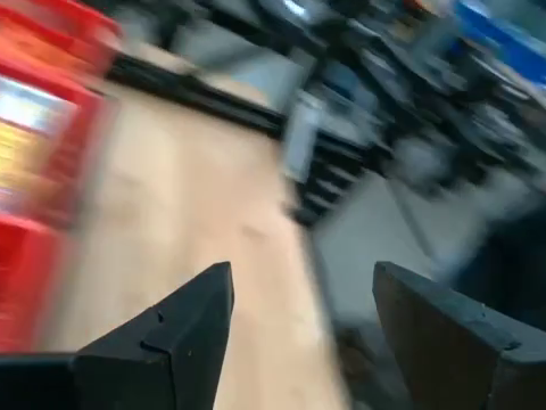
camera depth of pixel 168,73 (centimeters) = 62.6
camera depth of pixel 24,115 (centimeters) = 19.2
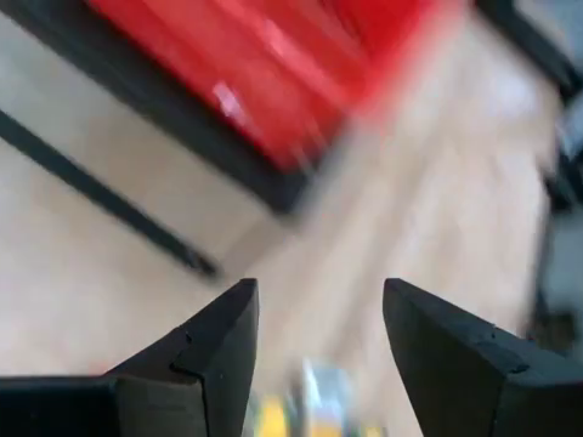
camera depth of pixel 124,221 (centimeters) = 26.7
camera depth of pixel 122,56 (centimeters) = 15.6
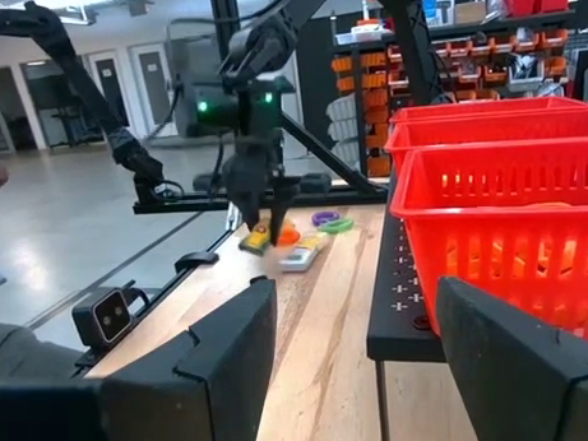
camera depth of pixel 327,88 (centimeters) = 351.9
camera depth of pixel 533,131 (centimeters) = 31.5
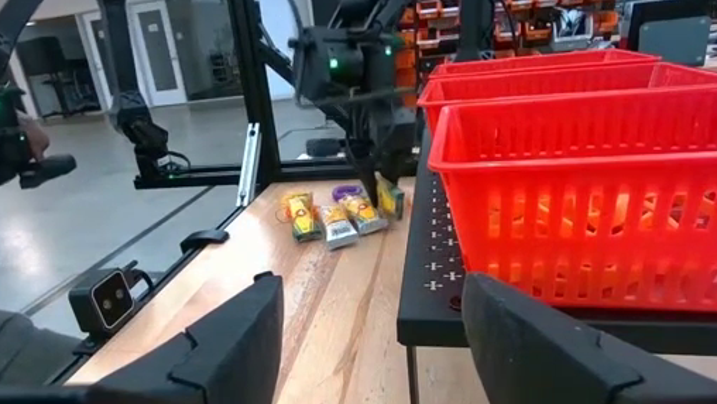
camera depth of pixel 206,281 (centimeters) = 51.4
camera depth of pixel 354,95 (centimeters) = 55.4
